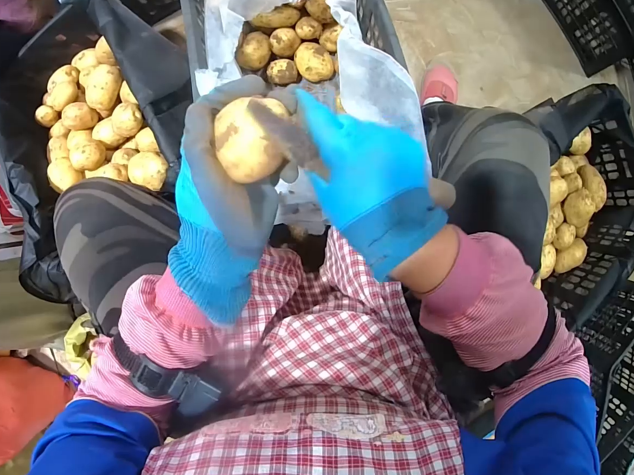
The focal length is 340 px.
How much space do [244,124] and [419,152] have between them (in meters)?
0.127

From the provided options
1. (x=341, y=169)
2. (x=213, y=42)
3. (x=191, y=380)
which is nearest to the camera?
(x=341, y=169)

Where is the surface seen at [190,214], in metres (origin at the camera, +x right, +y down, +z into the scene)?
(-0.088, -0.016, 0.221)

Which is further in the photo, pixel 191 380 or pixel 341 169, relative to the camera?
pixel 191 380

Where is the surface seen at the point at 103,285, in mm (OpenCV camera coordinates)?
(-212, 53, 286)

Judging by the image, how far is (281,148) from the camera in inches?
8.84

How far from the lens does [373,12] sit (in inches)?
18.27

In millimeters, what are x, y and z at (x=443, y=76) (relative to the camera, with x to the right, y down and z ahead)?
(329, -366, 698)

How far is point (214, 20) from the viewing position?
1.584 ft

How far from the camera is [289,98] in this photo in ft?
0.772

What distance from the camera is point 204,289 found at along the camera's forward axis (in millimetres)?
237

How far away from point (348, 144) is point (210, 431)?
235mm

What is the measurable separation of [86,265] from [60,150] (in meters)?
0.458

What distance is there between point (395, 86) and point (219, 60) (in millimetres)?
286

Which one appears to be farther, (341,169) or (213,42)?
(213,42)

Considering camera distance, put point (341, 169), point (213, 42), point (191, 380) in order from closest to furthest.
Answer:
point (341, 169) < point (191, 380) < point (213, 42)

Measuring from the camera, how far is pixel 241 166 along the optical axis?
21.9 centimetres

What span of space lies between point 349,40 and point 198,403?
0.507m

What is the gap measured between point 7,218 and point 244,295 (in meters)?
0.554

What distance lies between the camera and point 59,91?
0.487 meters

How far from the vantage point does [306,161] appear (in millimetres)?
237

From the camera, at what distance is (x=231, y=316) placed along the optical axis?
26.1cm
